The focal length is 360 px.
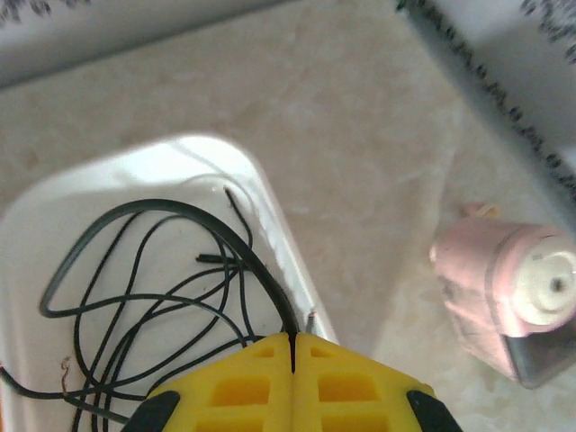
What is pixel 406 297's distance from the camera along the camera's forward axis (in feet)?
0.840

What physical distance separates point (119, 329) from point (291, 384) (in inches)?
8.50

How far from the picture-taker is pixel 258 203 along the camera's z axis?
0.792 feet

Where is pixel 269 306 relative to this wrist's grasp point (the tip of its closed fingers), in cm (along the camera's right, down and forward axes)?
(-1.4, 2.5, 15.5)

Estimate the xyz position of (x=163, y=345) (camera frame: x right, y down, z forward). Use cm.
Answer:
(-8.5, 8.5, 24.0)

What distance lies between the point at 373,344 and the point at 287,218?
0.362 feet

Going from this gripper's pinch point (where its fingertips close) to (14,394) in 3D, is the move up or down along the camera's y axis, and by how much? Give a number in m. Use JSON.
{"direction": "down", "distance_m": 0.051}

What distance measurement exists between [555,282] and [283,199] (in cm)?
18.1

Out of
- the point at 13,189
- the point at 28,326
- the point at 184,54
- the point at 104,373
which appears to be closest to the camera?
the point at 28,326

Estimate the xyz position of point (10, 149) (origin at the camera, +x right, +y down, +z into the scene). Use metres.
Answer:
(-0.235, -0.059, 0.296)

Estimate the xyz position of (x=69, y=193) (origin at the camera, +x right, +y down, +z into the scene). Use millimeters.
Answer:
(-140, -17, 225)

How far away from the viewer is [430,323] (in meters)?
0.249

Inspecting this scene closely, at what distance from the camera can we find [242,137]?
11.91 inches

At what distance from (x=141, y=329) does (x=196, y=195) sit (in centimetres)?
10.3

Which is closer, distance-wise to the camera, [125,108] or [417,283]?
[417,283]

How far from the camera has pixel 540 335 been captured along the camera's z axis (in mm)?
185

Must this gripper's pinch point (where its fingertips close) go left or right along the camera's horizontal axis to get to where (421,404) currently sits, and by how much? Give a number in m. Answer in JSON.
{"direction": "right", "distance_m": 0.022}

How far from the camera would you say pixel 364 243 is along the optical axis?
27.0cm

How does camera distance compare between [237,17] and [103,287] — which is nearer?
[103,287]

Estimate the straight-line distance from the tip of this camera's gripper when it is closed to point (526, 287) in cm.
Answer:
14.1

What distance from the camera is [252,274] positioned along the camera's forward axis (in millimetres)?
256

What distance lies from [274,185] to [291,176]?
16 mm

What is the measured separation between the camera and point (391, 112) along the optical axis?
31.4cm

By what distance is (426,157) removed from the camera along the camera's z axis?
0.297 m

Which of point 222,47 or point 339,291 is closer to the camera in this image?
point 339,291

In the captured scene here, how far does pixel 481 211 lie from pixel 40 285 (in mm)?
300

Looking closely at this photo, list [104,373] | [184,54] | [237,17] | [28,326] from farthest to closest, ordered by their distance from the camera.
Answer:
[237,17], [184,54], [104,373], [28,326]
